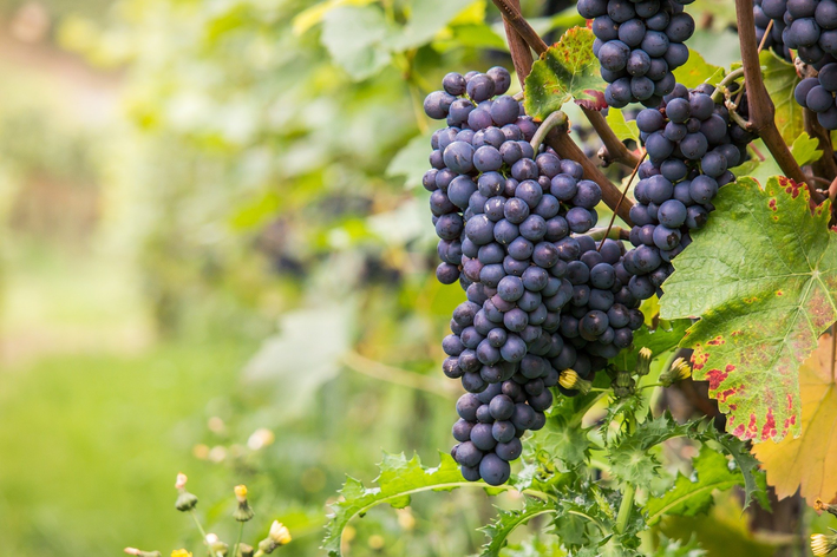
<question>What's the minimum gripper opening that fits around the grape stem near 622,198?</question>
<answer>Approximately 0.2 cm</answer>
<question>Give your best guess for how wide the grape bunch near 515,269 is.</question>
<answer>Approximately 8.6 cm</answer>
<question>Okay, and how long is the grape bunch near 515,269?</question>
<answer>Approximately 19.0 cm</answer>
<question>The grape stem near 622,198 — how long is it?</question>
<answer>Approximately 5.5 cm</answer>
